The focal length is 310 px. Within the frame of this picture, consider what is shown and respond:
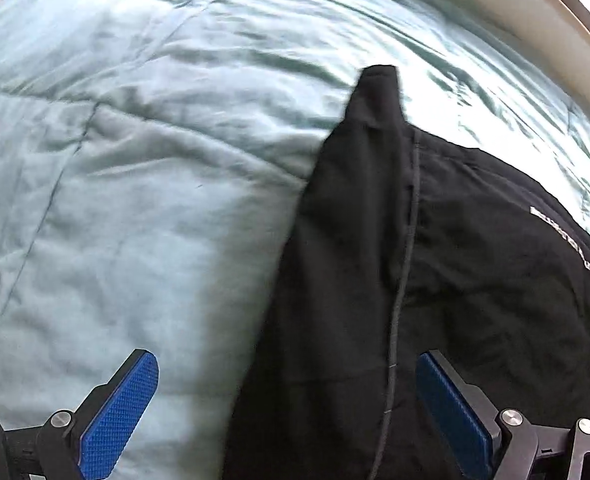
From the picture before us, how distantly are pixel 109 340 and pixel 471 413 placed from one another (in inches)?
7.63

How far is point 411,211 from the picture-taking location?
0.633ft

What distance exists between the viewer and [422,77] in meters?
0.345

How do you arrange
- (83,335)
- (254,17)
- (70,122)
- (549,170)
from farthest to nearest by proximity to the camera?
(549,170) > (254,17) > (70,122) > (83,335)

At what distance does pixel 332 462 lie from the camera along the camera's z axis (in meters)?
0.127

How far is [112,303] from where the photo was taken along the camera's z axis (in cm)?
17.2

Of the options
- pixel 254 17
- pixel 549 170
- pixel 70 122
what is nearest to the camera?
pixel 70 122

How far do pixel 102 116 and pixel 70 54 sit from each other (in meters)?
0.133

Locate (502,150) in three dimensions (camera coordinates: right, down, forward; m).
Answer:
(0.297, -0.134, 0.358)

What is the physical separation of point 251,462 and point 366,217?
5.94 inches

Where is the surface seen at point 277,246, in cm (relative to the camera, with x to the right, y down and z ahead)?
(-1.3, 0.5, 21.7)

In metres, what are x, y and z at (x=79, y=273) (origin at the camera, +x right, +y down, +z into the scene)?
(-0.146, 0.020, 0.172)

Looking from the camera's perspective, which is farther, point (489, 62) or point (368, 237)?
point (489, 62)

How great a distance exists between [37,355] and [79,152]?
6.29 inches

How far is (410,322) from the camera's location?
6.82 inches

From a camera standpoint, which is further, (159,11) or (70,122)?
(159,11)

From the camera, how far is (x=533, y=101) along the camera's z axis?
44.1 centimetres

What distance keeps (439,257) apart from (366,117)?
0.103m

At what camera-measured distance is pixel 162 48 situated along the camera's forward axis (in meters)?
0.259

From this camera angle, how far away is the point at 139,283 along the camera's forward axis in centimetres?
18.2

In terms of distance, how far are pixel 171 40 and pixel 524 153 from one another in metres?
0.513

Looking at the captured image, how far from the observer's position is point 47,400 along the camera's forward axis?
0.132 m
